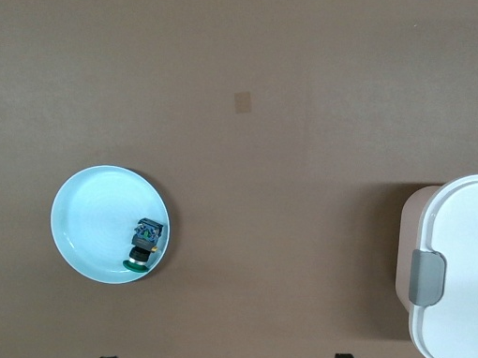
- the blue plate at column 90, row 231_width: 7 inches
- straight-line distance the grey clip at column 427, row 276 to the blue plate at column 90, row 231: 19 inches
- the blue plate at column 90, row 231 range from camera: 23 inches
